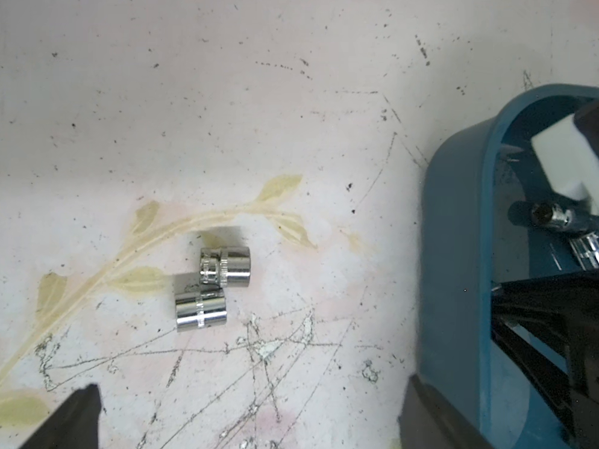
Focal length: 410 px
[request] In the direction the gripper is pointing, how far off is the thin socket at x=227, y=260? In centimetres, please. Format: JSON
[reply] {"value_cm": 10}
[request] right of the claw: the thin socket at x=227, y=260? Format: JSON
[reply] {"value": false}
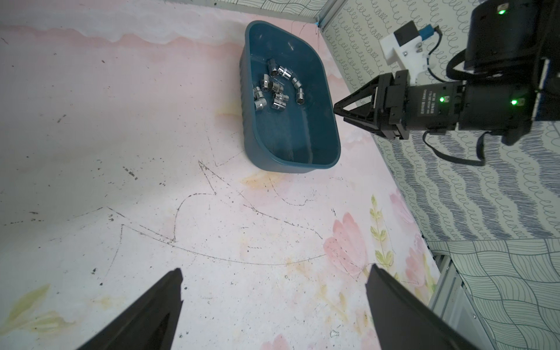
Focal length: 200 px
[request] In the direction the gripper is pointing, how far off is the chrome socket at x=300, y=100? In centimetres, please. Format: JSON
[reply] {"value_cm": 37}
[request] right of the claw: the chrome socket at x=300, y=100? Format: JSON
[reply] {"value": true}
